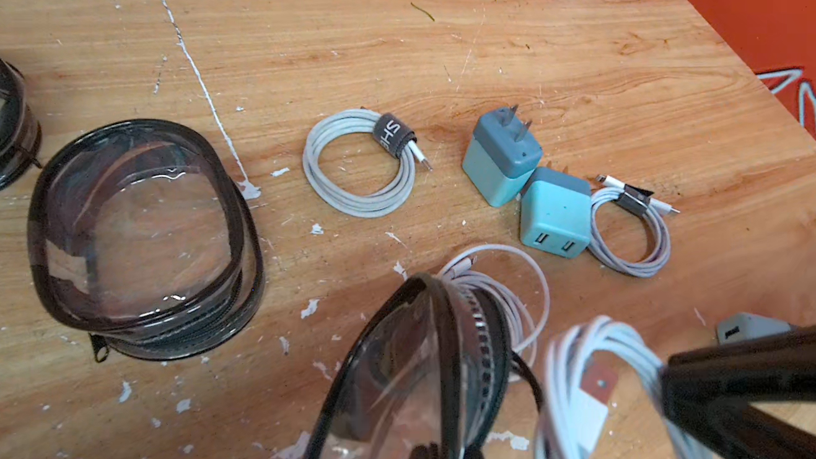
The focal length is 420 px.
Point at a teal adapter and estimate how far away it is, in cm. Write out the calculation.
Location: (505, 152)
Opposite edges: (477, 122), (523, 185)
Apparent span = sqrt((523 - 477)^2 + (185 - 122)^2) = 78 px
True span: about 4.6 cm
Depth = focal length * true span / apparent span = 420 * 4.6 / 78 = 24.8 cm
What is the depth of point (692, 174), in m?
0.358
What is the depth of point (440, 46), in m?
0.351
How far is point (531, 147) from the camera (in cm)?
25.4
